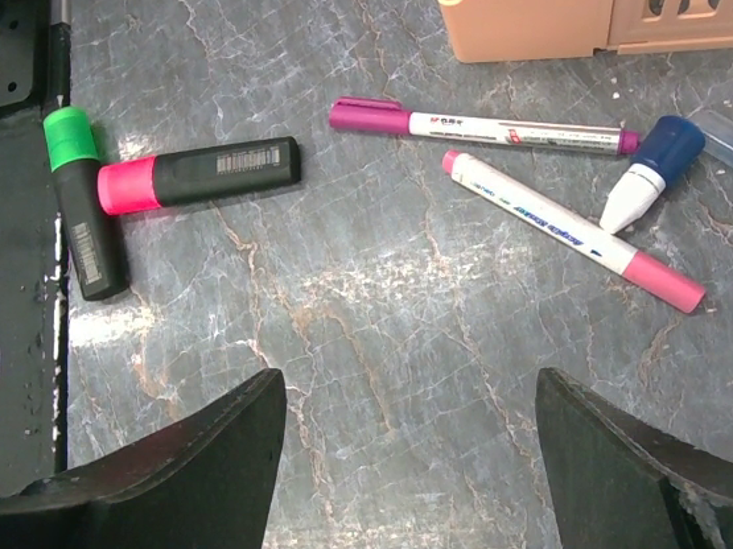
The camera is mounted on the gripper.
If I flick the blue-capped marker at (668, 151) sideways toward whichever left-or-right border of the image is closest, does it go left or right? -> Right
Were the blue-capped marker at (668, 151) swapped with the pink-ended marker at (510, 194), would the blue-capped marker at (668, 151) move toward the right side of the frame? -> No
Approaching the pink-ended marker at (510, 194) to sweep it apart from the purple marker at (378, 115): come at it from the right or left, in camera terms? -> Left
